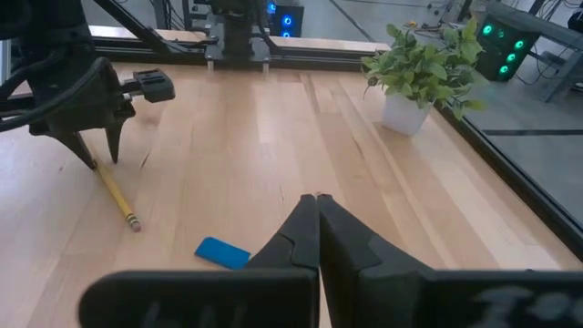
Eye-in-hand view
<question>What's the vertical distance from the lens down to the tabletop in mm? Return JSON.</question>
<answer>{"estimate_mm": 258}</answer>
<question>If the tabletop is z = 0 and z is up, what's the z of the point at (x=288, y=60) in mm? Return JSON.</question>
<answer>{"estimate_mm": 16}</answer>
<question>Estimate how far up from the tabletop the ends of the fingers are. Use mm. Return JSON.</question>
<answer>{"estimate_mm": 173}</answer>
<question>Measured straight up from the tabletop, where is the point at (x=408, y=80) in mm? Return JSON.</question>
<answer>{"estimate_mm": 100}</answer>
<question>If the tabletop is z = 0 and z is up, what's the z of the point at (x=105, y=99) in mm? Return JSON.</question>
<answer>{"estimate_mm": 114}</answer>
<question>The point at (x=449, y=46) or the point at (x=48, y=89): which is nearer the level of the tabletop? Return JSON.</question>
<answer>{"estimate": "point at (x=48, y=89)"}</answer>
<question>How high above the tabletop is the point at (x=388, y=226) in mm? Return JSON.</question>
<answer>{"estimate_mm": 0}</answer>
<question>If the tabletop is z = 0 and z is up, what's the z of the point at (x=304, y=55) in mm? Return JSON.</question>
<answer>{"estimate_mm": 16}</answer>
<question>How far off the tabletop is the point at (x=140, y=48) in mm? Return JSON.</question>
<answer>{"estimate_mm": 19}</answer>
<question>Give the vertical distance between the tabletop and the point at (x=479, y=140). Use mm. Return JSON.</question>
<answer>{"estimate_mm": 15}</answer>
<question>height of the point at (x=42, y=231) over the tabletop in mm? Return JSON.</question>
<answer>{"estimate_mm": 0}</answer>
